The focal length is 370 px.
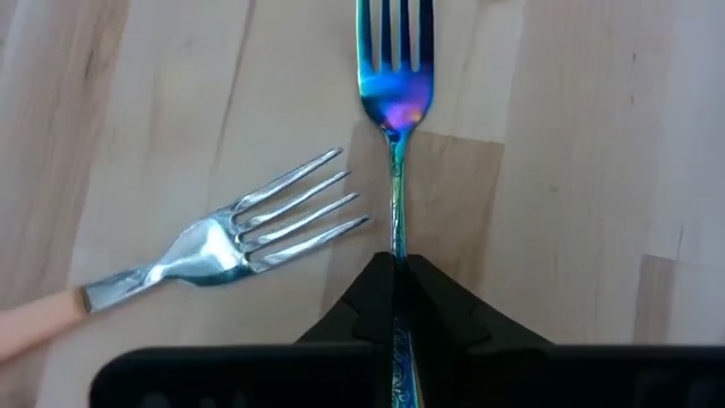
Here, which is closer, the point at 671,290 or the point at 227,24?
the point at 671,290

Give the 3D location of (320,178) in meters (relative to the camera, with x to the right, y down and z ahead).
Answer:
(-0.015, -0.009, 0.116)

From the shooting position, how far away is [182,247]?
11.7 centimetres

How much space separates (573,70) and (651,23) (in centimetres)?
2.7

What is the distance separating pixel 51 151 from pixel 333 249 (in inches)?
4.17

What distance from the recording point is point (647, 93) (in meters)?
0.108

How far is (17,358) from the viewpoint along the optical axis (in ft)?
0.397

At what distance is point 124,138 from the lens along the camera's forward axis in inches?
4.89

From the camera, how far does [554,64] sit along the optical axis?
11.2 centimetres

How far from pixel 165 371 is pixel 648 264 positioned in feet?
0.399

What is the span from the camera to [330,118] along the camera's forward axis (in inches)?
4.62

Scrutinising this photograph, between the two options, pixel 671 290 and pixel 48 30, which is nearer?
pixel 671 290

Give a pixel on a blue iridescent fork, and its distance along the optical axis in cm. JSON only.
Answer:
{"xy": [394, 96], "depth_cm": 11.1}

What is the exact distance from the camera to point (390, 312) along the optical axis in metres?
0.070

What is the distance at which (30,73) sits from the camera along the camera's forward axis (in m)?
0.130

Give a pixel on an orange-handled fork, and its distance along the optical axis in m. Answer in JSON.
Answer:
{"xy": [209, 248], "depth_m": 0.116}

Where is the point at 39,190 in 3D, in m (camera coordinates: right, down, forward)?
(-0.113, -0.006, 0.126)

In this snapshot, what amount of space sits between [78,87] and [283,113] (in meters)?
0.076
